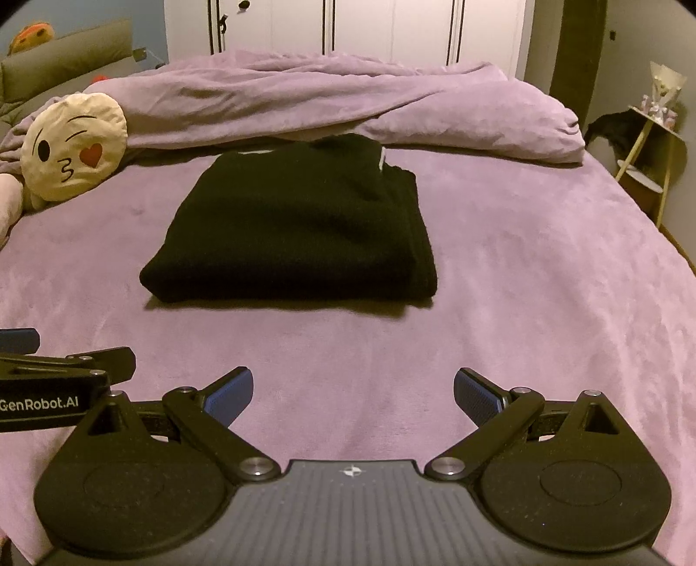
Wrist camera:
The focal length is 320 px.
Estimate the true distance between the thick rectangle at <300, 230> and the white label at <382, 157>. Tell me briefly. Approximately 8.2 in.
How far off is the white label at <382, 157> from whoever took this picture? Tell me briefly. Depth: 16.9 in.
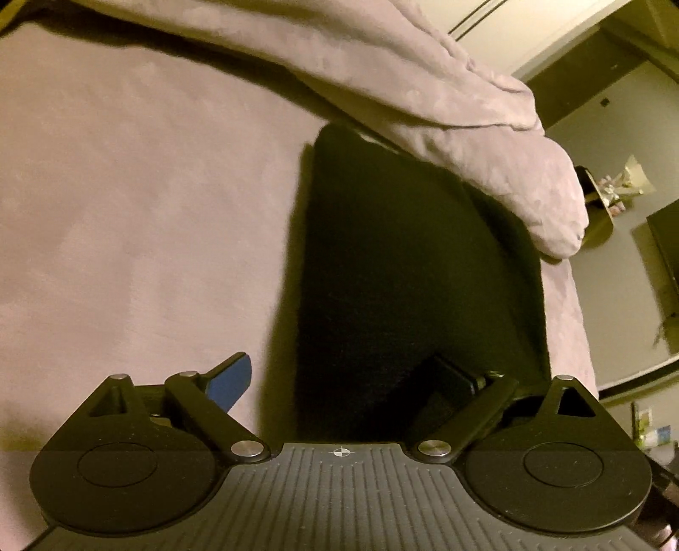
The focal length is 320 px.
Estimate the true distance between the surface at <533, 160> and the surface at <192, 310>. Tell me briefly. Approximately 20.8 in.
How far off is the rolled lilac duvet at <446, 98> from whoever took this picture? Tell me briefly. Depth: 13.9 in.
